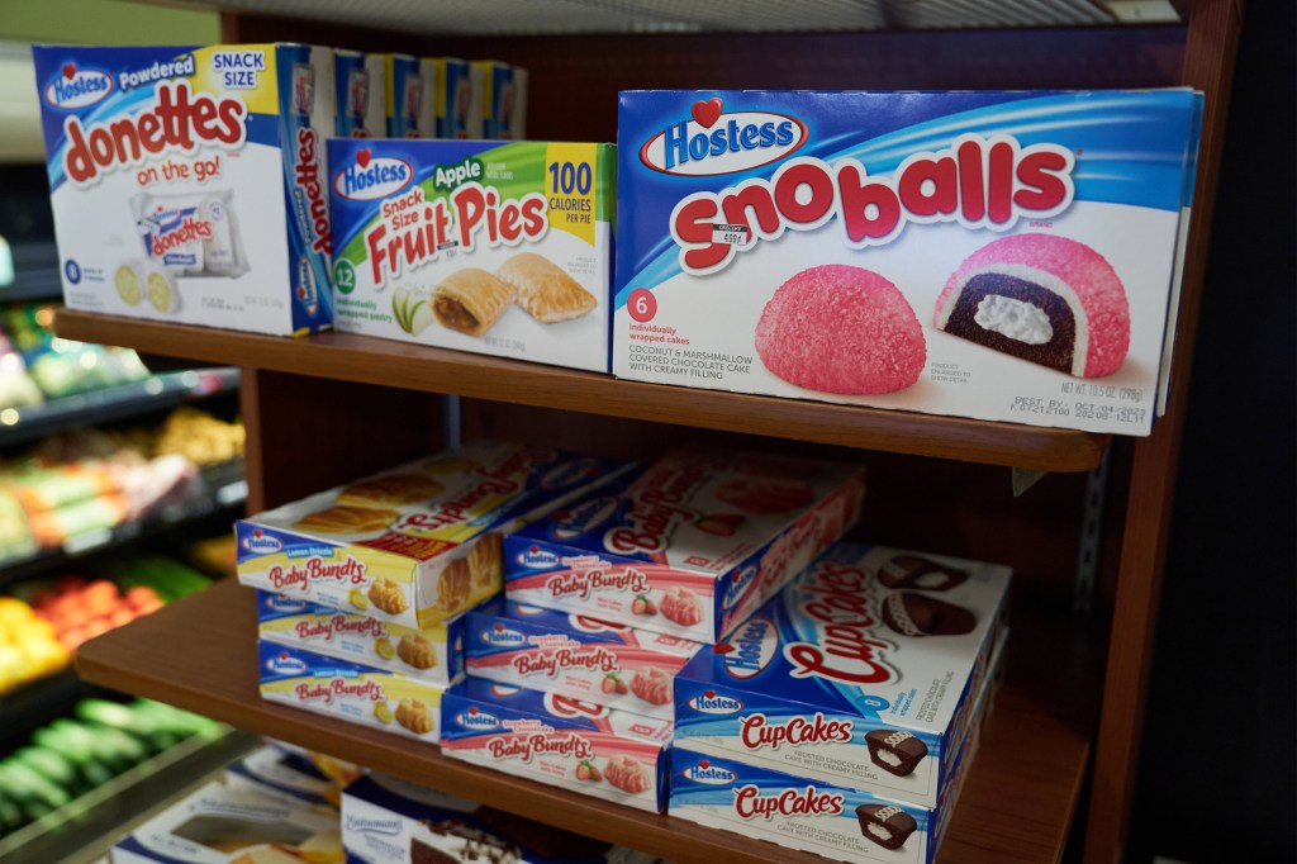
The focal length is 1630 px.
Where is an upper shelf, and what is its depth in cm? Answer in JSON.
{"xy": [599, 394], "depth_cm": 82.8}
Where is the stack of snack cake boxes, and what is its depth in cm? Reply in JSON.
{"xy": [632, 611], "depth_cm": 89.4}
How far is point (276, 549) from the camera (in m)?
0.939
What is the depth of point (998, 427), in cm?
74.6
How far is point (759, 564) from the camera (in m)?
0.911
